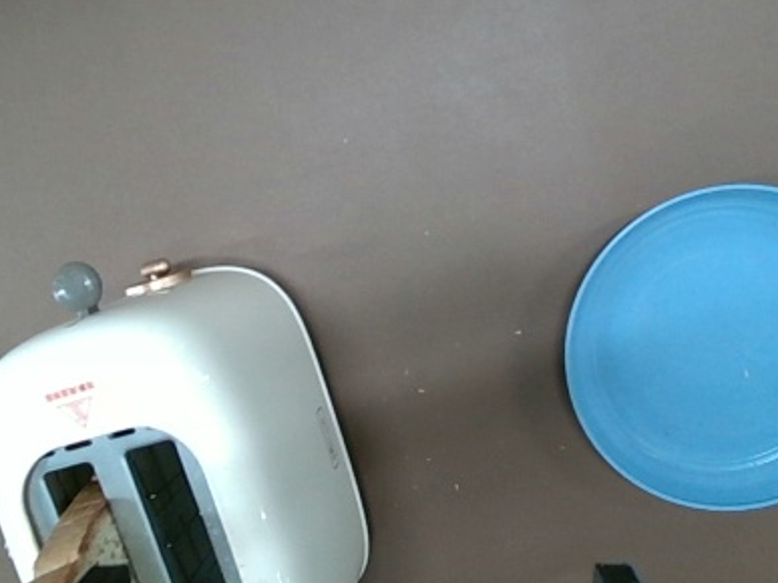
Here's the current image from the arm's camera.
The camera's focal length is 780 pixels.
What are the components, in cm, of the vector that starts at the fingertips and ends at the bread slice? Use camera axes x forward, y left, z up. Answer: [16.6, 13.1, -4.6]
From the gripper's fingertips, what is the position of the toaster, in cm? Axes: x forward, y left, z up. Answer: [17.8, 9.4, 1.3]
